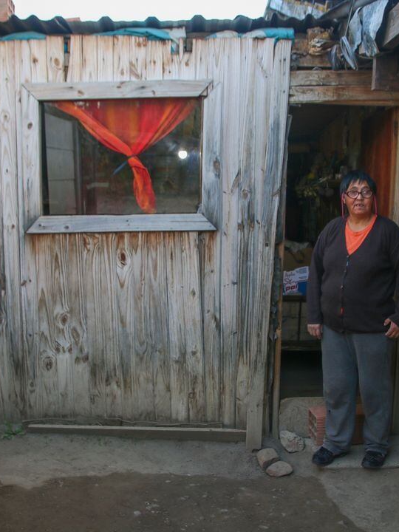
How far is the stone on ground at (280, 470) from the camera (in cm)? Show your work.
Endpoints: (265, 472), (291, 466)
True size ≈ 19.6 cm
Size in the image = √((291 − 265)² + (472 − 466)²) = 27 px
Focal length ≈ 550 px
Distance = focal length × true size / size in the image = 550 × 19.6 / 27 = 399.3 cm
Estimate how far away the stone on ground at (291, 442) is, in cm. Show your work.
Endpoints: (279, 441), (304, 441)
True size ≈ 19.3 cm
Size in the image = 304 − 279 = 25 px
Distance = focal length × true size / size in the image = 550 × 19.3 / 25 = 424.6 cm
